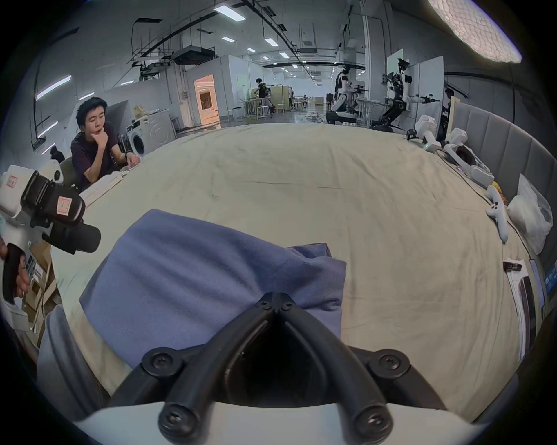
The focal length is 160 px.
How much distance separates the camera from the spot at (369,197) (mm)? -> 235
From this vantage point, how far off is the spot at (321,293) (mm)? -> 113
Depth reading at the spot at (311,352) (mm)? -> 53
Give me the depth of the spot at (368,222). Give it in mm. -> 193
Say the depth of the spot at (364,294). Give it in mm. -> 126
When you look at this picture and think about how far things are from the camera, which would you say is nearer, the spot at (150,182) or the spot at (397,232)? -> spot at (397,232)
